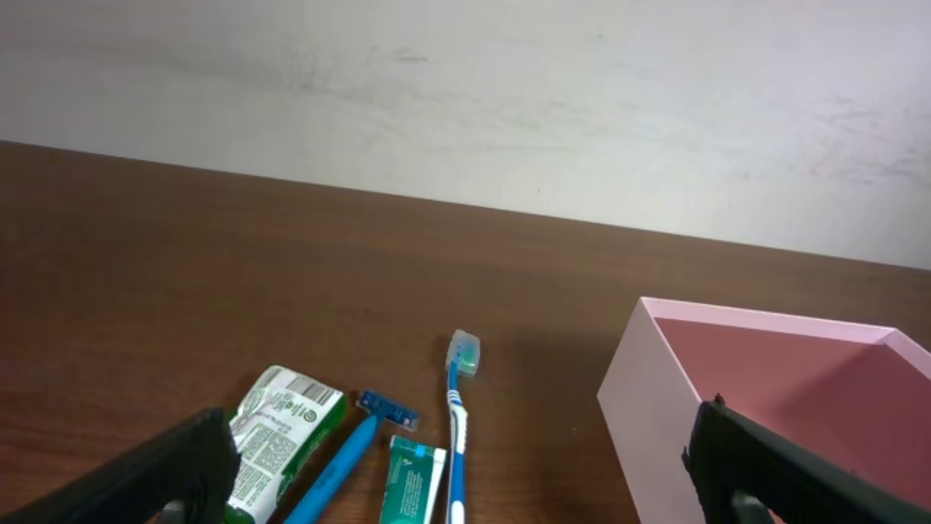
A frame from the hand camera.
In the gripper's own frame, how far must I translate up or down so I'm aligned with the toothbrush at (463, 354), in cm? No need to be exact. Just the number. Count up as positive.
-14
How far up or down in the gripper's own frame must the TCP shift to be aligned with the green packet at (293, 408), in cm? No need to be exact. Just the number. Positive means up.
-12
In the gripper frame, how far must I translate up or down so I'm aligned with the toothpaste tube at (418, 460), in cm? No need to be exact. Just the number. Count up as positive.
-15
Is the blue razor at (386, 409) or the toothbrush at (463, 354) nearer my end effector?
blue razor
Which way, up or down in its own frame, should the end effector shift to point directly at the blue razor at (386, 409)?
down
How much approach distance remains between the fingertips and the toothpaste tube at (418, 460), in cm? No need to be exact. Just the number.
12
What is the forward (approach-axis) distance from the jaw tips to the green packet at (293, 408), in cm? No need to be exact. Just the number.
13
